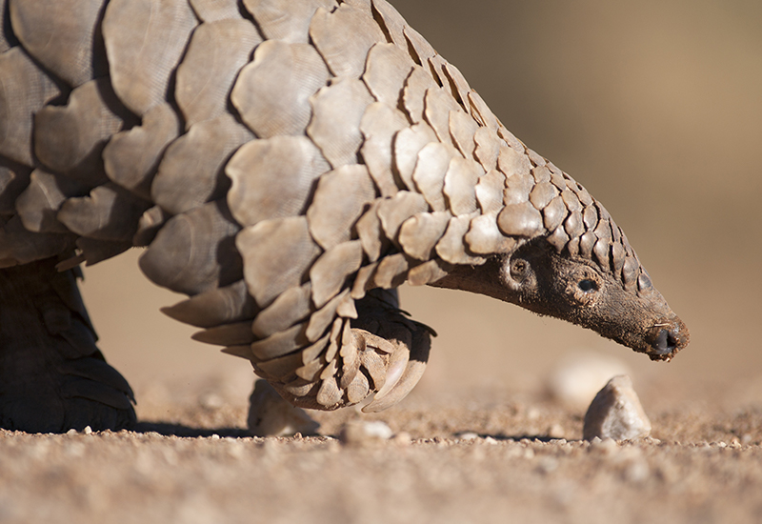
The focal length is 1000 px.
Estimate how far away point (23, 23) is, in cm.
30.0
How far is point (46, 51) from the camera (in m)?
0.299
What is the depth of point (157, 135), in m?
0.297
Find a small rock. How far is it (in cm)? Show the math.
Location: (582, 377)
Opposite edges: (550, 393), (620, 361)
Apparent span = √((620 - 550)² + (393 - 361)²) = 77 px
Actual span ≈ 4.2 cm
Depth = focal length · actual span / apparent span = 1000 · 4.2 / 77 = 54.5 cm
